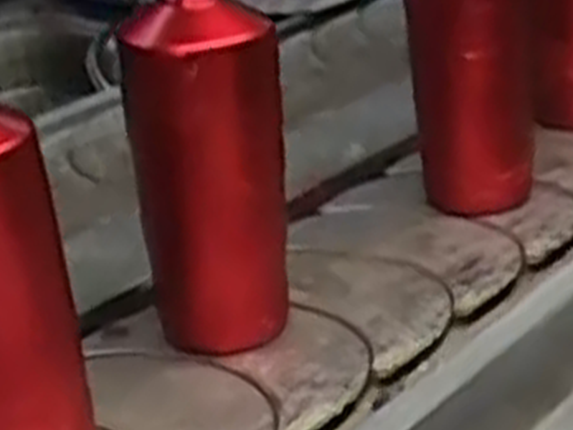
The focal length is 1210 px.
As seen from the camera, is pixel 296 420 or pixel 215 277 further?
pixel 215 277

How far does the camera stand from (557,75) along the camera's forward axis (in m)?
0.92

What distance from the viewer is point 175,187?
655 millimetres

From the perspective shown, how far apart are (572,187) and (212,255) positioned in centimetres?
29.0

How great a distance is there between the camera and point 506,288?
28.39 inches

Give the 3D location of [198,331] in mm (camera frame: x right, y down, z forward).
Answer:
(-49, 65, 682)

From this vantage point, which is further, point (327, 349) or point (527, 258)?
point (527, 258)

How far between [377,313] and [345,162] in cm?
19.9

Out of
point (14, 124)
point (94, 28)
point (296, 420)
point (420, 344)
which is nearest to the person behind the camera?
point (14, 124)

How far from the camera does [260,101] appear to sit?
0.65 metres

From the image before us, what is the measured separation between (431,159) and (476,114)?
0.161 ft

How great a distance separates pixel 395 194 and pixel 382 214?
0.03 m

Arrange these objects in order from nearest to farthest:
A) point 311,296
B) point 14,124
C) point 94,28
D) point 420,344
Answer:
point 14,124 < point 420,344 < point 311,296 < point 94,28

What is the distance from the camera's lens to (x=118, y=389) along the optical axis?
2.168 feet

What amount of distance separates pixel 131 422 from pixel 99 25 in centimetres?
88.0

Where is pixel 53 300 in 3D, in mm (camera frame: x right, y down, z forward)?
(-105, 38, 550)

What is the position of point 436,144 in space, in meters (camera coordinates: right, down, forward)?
(0.102, -0.048, 0.825)

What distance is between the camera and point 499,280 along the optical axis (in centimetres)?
71.8

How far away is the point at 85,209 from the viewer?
0.92m

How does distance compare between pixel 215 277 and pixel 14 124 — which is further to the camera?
pixel 215 277

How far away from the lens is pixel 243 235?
26.29 inches

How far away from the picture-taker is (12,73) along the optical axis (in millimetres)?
1439

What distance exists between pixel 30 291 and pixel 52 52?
93.9 cm
